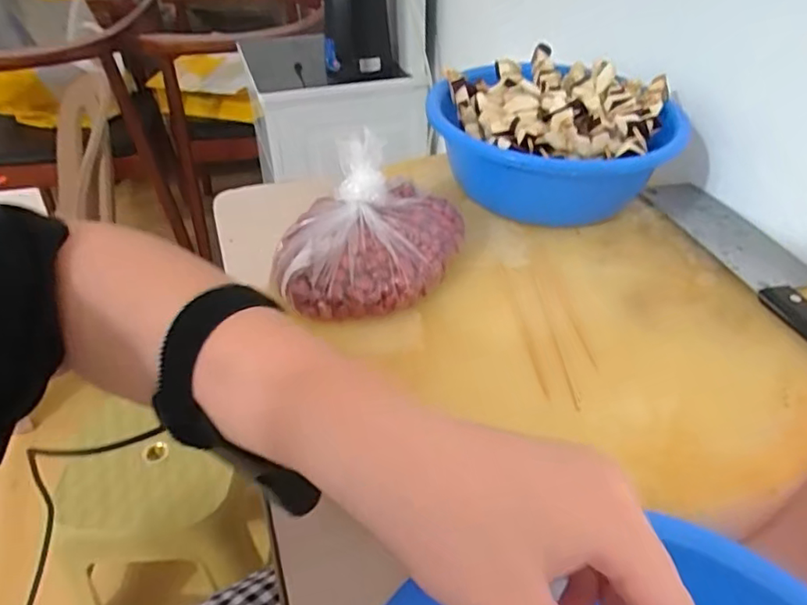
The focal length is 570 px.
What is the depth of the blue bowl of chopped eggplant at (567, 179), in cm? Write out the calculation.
Edges: (426, 116), (691, 138)
Actual size ≈ 23.8 cm
Size in the image = √((691 − 426)² + (138 − 116)²) = 266 px
Distance from the camera = focal length × actual size / size in the image = 570 × 23.8 / 266 = 51.0 cm
